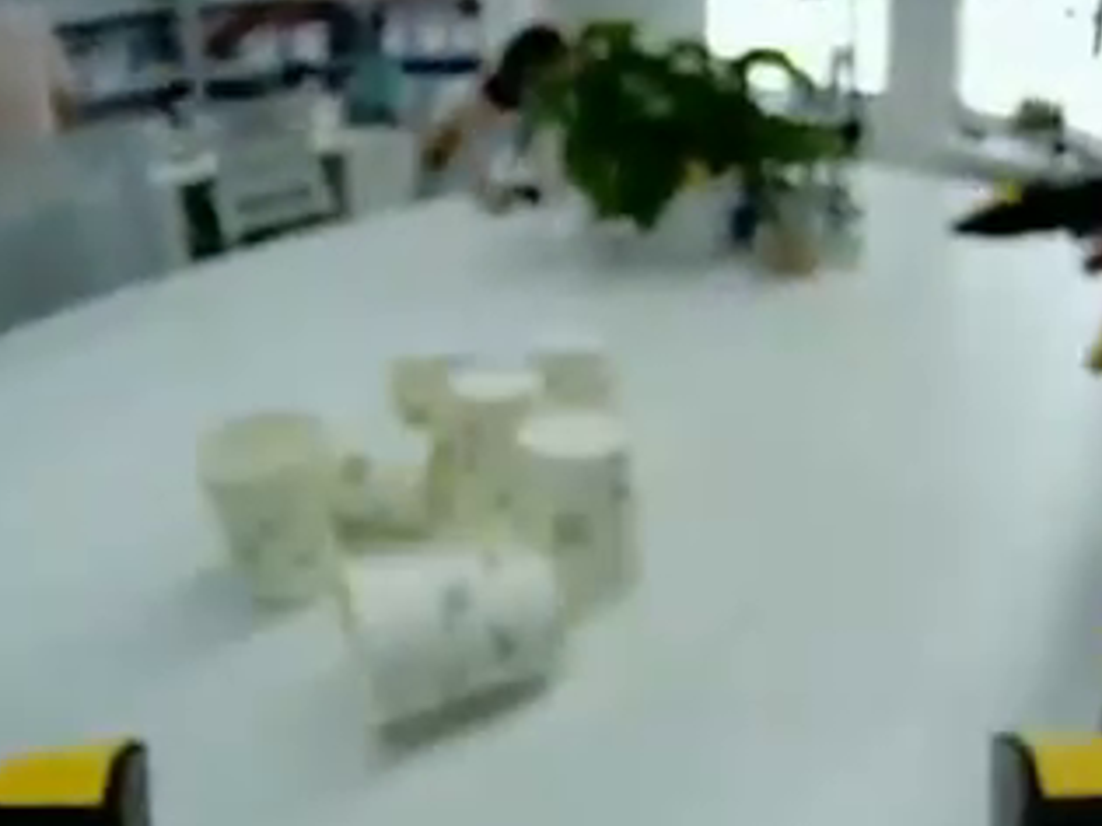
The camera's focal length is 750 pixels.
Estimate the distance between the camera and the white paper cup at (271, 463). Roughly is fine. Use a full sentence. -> Relative to the camera, the white paper cup at (271, 463) sits at a depth of 14 inches.
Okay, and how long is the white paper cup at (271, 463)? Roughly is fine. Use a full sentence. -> Measured end to end, the white paper cup at (271, 463) is approximately 4 inches.
